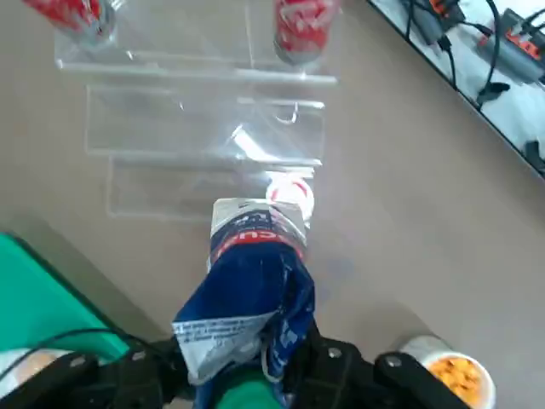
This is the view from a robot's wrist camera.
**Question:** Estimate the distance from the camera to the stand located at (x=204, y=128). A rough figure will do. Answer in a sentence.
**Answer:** The z-distance from the camera to the stand located at (x=204, y=128) is 48 centimetres.

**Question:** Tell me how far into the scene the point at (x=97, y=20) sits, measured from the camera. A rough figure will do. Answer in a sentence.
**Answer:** In camera coordinates, the point at (x=97, y=20) has a depth of 29 centimetres.

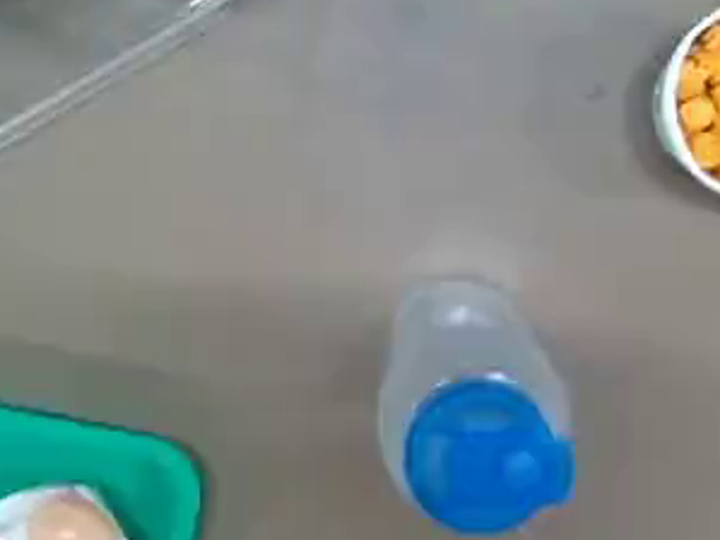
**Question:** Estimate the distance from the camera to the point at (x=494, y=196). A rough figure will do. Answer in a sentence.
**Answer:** The z-distance from the camera to the point at (x=494, y=196) is 60 centimetres.

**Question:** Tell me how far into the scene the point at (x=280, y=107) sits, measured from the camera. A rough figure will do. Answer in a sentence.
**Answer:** In camera coordinates, the point at (x=280, y=107) has a depth of 60 centimetres.

